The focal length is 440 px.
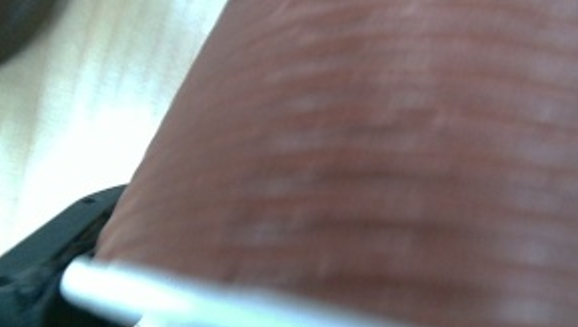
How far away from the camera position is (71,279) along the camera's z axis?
6.6 cm

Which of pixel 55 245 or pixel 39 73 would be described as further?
pixel 39 73

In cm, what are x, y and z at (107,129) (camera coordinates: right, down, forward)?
(-6.2, -1.1, 15.4)

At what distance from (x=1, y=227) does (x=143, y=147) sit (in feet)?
0.166

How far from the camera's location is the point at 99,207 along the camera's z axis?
0.084 meters

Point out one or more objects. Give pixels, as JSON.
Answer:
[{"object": "cup", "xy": [432, 153]}]

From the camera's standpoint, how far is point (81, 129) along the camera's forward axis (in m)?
0.153

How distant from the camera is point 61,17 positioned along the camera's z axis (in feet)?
0.539

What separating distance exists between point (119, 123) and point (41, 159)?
2.8 centimetres

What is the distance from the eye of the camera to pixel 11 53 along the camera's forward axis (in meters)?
0.156

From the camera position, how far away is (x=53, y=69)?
0.158 m

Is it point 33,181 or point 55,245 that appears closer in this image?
point 55,245

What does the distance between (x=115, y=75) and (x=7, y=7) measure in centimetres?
3.8

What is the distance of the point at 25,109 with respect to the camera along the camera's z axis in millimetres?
153

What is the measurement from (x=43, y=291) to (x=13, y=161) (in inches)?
4.01

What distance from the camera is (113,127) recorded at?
154mm

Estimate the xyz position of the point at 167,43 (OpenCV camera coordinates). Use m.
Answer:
(-0.044, -0.044, 0.165)
